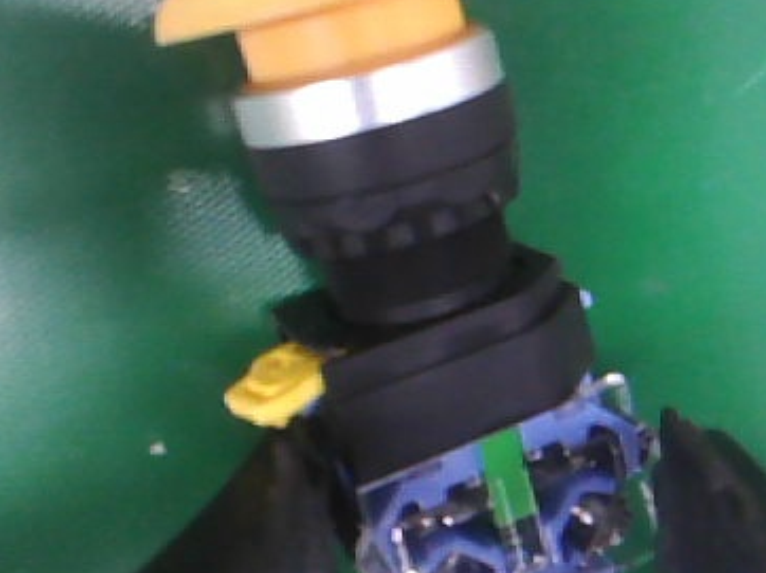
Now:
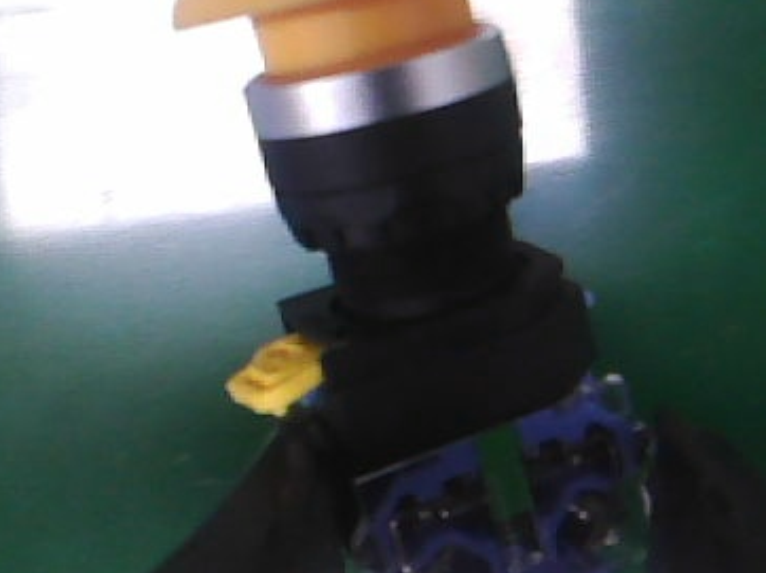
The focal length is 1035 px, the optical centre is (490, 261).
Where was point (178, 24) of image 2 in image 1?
moved
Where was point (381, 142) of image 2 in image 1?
moved
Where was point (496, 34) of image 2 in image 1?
moved
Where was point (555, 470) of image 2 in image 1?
moved
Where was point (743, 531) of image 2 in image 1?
on the gripper
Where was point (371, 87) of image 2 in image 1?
moved
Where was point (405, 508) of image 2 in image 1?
moved
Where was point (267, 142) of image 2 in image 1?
on the gripper
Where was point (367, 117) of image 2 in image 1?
moved
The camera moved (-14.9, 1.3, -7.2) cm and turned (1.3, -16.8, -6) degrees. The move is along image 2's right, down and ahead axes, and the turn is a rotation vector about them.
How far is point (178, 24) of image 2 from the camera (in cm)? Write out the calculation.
In image 1: it moved, so can't triangulate
Depth by eye ≈ 10.2 cm
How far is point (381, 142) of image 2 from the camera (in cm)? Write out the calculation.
In image 1: it moved, so can't triangulate
Depth by eye ≈ 10.2 cm
